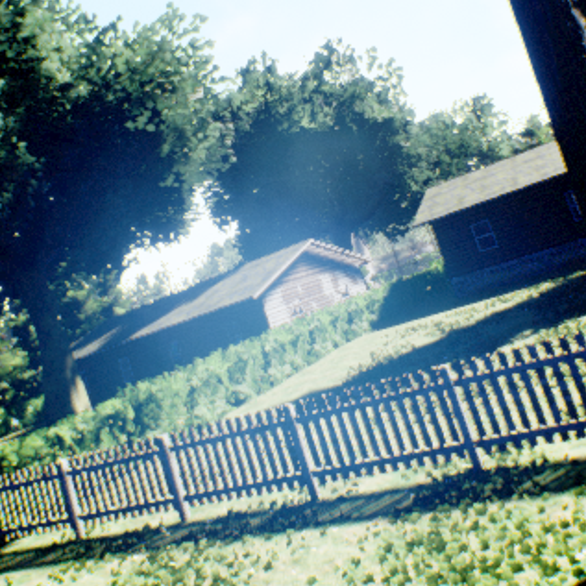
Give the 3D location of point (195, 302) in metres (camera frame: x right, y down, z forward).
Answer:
(-5.83, 0.28, 35.88)

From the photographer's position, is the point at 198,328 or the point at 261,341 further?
the point at 198,328

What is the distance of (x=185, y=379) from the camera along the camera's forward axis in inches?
724

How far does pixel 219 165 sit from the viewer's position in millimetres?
27595

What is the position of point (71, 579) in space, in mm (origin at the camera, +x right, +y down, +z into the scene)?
(-3268, 4107, 9589)

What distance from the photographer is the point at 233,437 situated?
986 centimetres

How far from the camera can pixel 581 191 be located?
17.8 ft

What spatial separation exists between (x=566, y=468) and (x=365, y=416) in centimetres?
268

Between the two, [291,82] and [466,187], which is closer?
[466,187]

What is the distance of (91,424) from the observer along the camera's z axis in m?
14.9

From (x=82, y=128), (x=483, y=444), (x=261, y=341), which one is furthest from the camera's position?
(x=82, y=128)

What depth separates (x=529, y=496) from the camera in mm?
6942

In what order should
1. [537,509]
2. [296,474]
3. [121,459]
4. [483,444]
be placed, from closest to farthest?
[537,509] < [483,444] < [296,474] < [121,459]

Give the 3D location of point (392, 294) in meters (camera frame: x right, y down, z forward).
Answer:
(5.93, -0.14, 35.48)

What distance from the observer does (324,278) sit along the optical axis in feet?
118

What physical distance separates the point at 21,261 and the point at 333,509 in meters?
27.8

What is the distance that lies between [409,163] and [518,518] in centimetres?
4209

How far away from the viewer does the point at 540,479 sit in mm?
7249

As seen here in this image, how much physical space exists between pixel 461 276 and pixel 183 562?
87.3 ft

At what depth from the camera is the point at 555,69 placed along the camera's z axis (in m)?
5.33

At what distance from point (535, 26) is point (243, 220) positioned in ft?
170

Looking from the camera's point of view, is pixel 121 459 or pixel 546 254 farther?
pixel 546 254

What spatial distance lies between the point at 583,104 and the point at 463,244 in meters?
27.9
